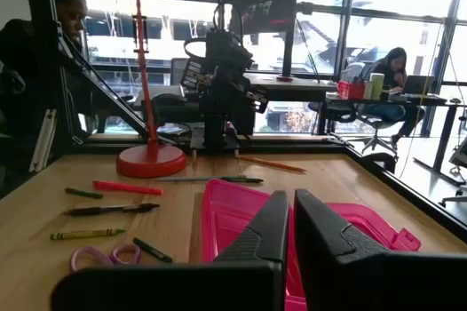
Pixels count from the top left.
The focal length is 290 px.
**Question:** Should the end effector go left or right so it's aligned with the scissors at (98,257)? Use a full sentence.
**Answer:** Aligning the TCP with the scissors at (98,257) requires a shift to the left.

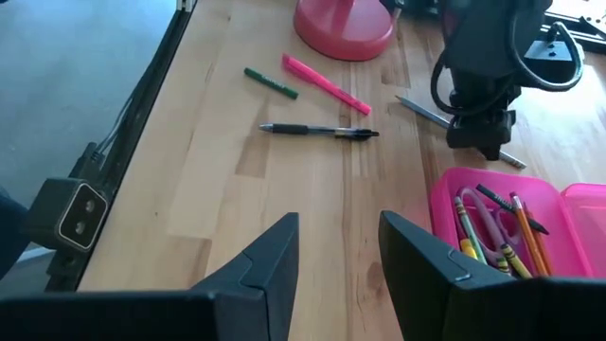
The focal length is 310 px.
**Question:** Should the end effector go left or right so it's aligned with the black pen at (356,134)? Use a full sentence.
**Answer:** Aligning the TCP with the black pen at (356,134) requires a shift to the right.

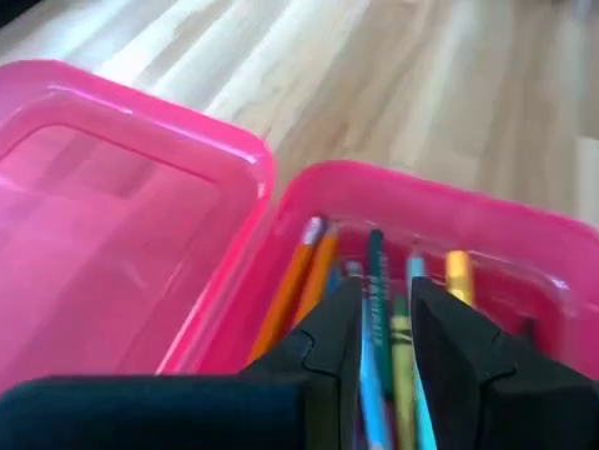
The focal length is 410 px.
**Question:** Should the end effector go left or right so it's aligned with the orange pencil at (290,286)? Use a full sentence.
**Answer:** Aligning the TCP with the orange pencil at (290,286) requires a shift to the left.

